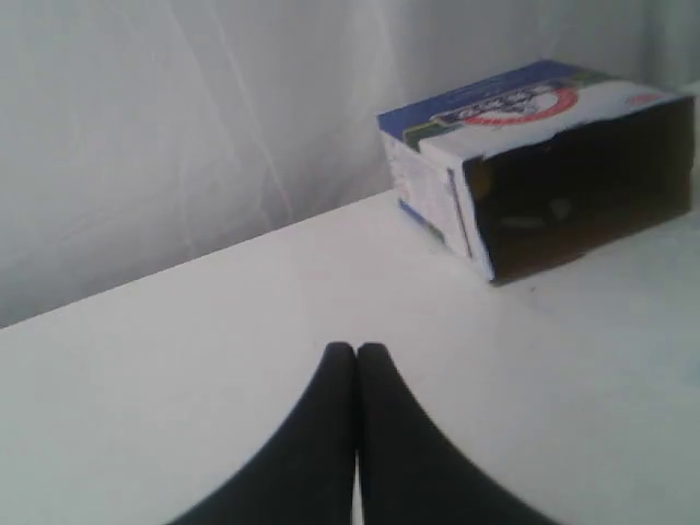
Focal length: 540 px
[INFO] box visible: Y
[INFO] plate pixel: no plate in view
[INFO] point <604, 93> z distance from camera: 537 millimeters
